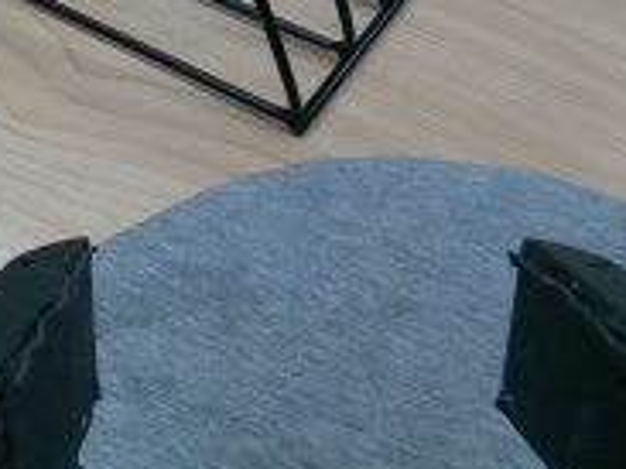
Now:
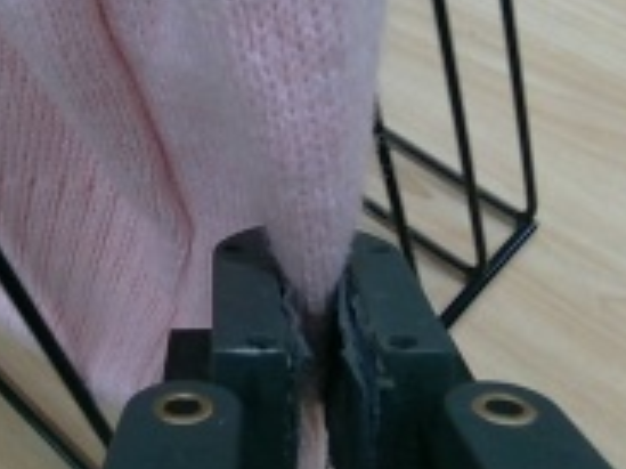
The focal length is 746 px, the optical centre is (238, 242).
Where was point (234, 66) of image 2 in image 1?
out of view
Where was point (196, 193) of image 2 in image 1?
out of view
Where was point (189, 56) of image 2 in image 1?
out of view
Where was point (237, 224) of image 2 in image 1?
out of view
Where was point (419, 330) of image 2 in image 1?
on the gripper
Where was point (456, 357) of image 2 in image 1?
on the gripper
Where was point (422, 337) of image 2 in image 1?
on the gripper
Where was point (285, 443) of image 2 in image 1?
on the gripper
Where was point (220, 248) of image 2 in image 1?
out of view
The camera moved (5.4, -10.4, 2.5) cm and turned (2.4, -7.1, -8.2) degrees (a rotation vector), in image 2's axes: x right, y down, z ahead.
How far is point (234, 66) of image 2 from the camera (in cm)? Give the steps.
Same point in image 1: out of view, so can't triangulate
Depth ~ 8.2 cm
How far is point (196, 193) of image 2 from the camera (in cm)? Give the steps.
Same point in image 1: out of view, so can't triangulate
Depth ~ 12.2 cm
